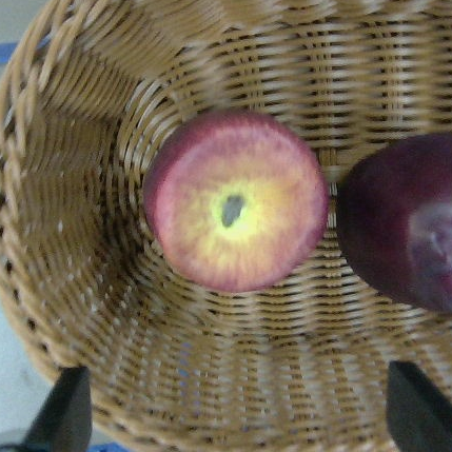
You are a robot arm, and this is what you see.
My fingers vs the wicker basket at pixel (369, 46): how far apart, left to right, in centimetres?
right: 7.0 cm

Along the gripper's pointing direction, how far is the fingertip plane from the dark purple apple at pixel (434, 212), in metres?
about 0.026 m

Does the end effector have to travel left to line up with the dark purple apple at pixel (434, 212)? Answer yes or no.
no

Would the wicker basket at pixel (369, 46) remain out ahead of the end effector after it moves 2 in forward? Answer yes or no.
yes

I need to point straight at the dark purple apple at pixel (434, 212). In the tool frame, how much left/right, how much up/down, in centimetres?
right: 7.6 cm, then up: 5.2 cm

